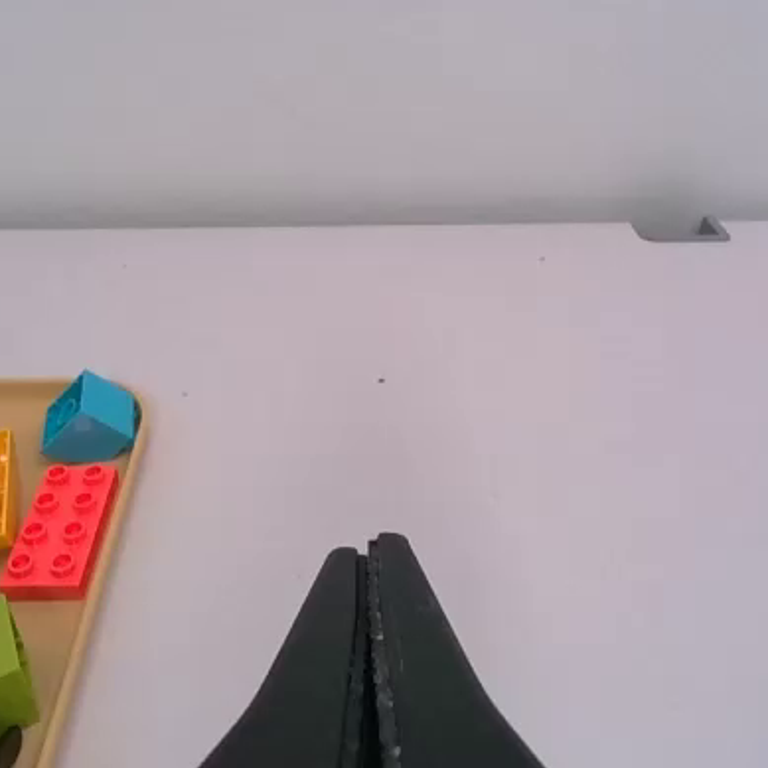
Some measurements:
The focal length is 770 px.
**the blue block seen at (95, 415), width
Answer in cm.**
My estimate is 4.3 cm.

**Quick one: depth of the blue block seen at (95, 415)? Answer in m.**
Somewhere near 0.350 m.

